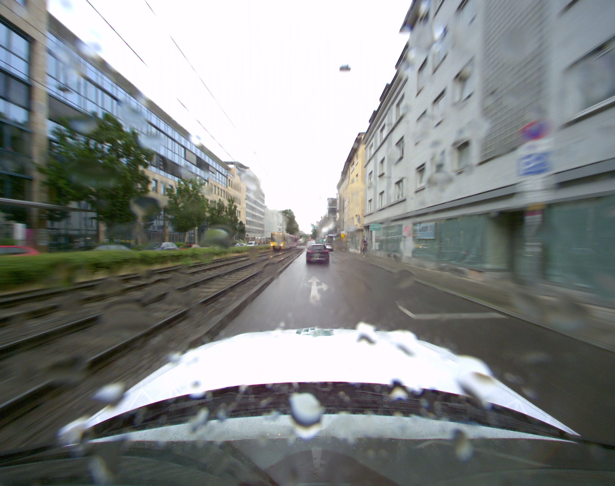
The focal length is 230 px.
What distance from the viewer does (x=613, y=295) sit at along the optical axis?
4708 millimetres

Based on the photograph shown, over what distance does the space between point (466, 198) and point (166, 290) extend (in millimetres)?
11435

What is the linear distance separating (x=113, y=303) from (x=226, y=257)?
1602 cm

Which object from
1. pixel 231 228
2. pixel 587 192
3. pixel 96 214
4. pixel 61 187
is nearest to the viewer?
pixel 587 192

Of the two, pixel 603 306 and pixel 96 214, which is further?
pixel 96 214

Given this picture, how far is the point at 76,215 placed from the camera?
65.3ft

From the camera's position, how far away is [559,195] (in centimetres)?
578

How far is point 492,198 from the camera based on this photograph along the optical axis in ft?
26.1

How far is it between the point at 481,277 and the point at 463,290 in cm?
237

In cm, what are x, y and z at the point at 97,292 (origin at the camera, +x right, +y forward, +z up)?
(-689, 738, -161)

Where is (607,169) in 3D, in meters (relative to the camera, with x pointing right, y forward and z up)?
(6.06, 4.72, 1.46)

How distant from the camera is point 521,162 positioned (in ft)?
15.7

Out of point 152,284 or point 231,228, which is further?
point 231,228

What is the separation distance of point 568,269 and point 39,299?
13549mm

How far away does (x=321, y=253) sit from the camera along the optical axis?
1638 cm

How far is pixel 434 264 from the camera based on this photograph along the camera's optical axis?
461 inches

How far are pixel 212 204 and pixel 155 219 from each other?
12134 millimetres

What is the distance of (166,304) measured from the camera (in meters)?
6.06

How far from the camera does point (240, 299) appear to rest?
6127mm

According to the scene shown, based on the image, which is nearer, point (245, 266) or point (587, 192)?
point (587, 192)

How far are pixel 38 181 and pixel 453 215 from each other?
89.3ft

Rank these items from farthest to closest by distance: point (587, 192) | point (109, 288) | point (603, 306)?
point (109, 288) > point (587, 192) > point (603, 306)

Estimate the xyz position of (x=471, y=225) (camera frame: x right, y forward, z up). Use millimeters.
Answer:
(6310, 9104, 643)
